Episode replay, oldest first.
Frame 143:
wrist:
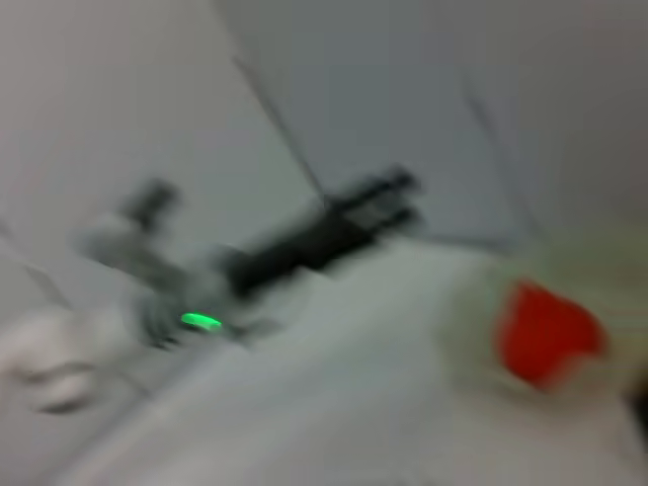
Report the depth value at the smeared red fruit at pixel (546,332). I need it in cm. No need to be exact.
54
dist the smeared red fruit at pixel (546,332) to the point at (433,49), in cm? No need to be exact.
30
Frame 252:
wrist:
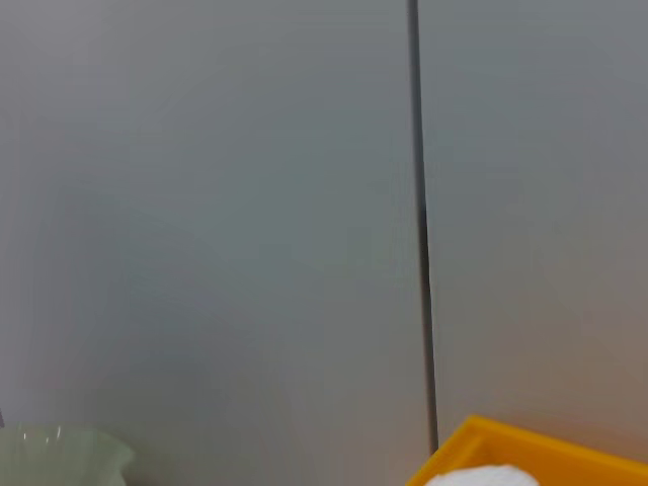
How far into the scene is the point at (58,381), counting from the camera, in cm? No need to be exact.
49
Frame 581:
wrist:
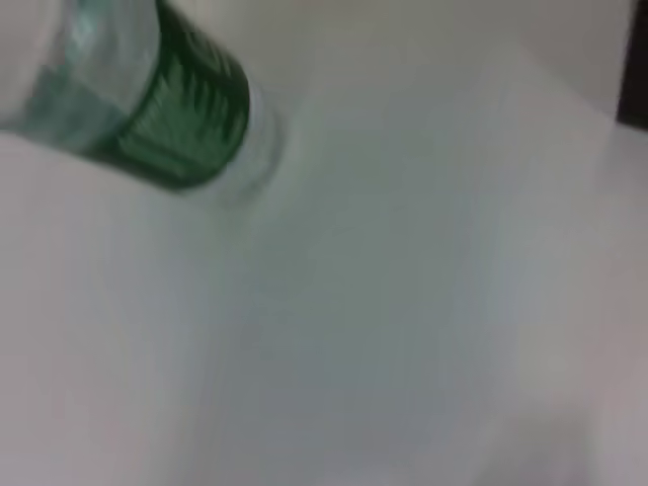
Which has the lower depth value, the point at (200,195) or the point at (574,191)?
point at (574,191)
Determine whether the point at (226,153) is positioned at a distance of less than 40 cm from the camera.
yes
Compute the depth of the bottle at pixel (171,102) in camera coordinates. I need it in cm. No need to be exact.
20
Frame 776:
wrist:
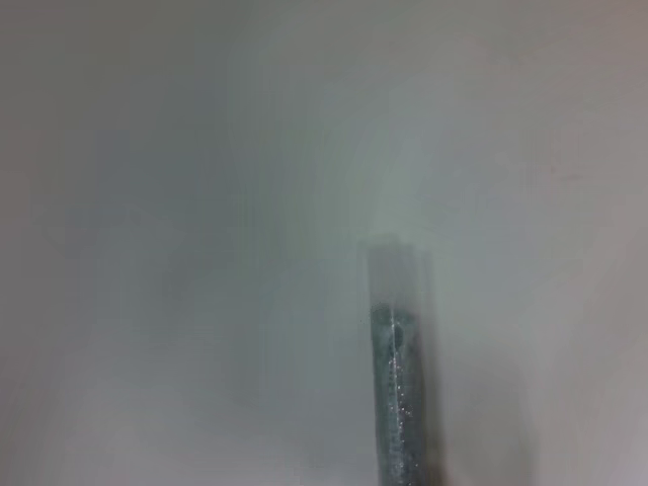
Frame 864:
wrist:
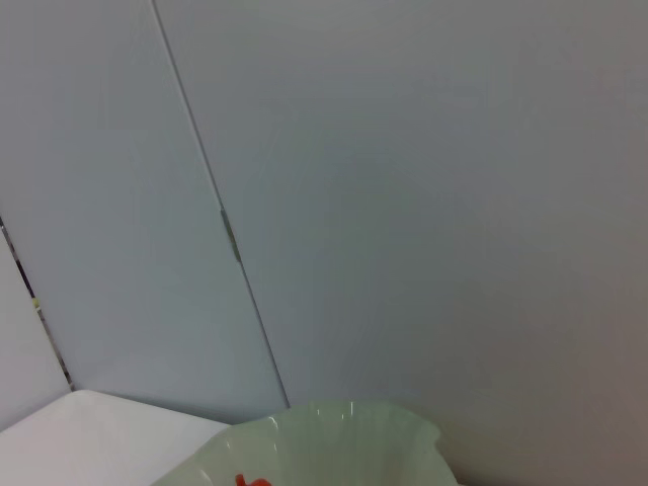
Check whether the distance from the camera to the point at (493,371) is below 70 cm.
yes
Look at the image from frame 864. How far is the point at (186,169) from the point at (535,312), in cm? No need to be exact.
30
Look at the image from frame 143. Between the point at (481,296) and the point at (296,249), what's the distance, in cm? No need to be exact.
30
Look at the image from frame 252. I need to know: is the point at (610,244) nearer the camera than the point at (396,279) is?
yes
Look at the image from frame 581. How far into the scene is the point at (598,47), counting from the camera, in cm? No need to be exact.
21
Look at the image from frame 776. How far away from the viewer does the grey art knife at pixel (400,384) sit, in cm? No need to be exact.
20
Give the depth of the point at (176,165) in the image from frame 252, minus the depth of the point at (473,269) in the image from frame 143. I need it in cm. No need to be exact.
-44
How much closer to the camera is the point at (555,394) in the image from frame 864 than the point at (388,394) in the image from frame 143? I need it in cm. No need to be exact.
30
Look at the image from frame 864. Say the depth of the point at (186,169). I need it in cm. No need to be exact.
50
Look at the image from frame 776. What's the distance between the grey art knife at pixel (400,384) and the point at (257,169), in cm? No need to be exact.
8
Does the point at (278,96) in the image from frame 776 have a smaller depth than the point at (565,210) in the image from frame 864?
yes
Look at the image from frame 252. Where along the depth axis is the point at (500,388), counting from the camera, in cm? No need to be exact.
33
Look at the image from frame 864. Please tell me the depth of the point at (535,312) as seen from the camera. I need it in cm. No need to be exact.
36
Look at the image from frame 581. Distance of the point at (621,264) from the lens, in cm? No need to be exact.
20
